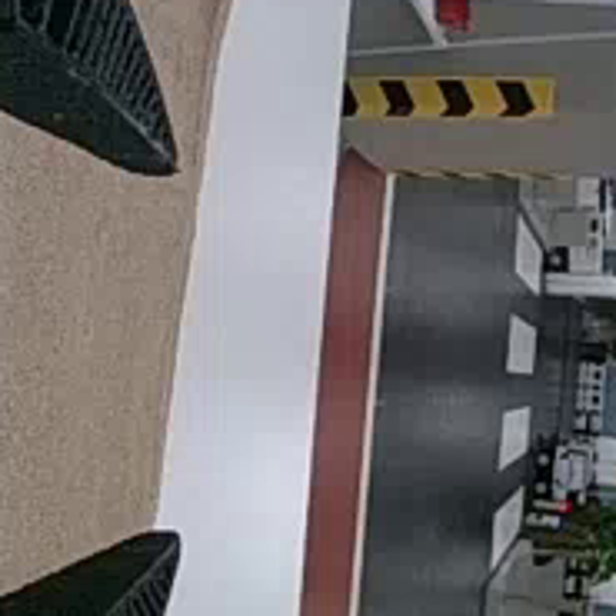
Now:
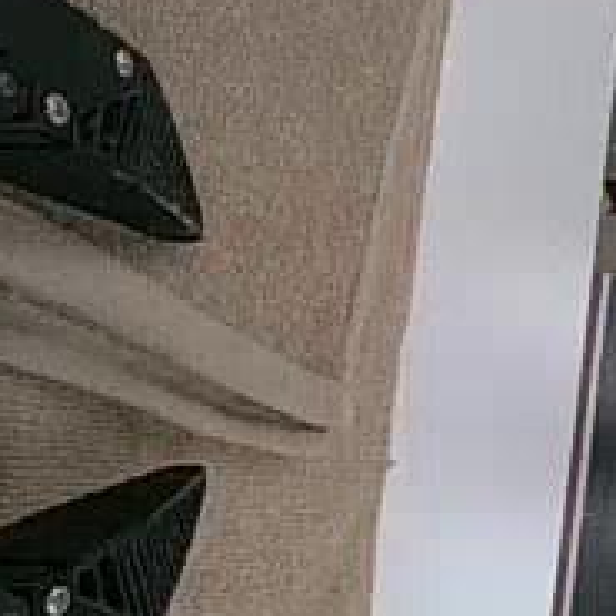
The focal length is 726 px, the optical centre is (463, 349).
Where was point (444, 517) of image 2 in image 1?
[215, 358]
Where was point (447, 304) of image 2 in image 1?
[207, 197]
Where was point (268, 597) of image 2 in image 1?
[84, 398]
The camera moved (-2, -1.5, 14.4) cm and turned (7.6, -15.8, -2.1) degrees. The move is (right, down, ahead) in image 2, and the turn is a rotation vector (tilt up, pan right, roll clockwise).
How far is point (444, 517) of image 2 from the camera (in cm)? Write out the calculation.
Same point in image 1: (215, 358)
Lens distortion: small
With the camera's turn undone = (215, 358) rotated by (-7.6, 15.8, 2.1) degrees = (421, 447)
Shift in y = 447 - 517 = -70 px
Pixels from centre = 447 - 349 = 98 px
Depth = (focal length * move down - pixels from centre * move ahead) / shift = (726 * (-1.5) - 98 * 14.4) / (-70) = (-1089 - 1411.2) / (-70) = -2500.2 / (-70) = 35.7 cm
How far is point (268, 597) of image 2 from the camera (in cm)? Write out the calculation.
Same point in image 1: (84, 398)
Lens distortion: small
With the camera's turn undone = (84, 398) rotated by (-7.6, 15.8, 2.1) degrees = (305, 478)
Shift in y = 478 - 597 = -119 px
Pixels from centre = 478 - 349 = 129 px
Depth = (focal length * move down - pixels from centre * move ahead) / shift = (726 * (-1.5) - 129 * 14.4) / (-119) = (-1089 - 1857.6) / (-119) = -2946.6 / (-119) = 24.8 cm
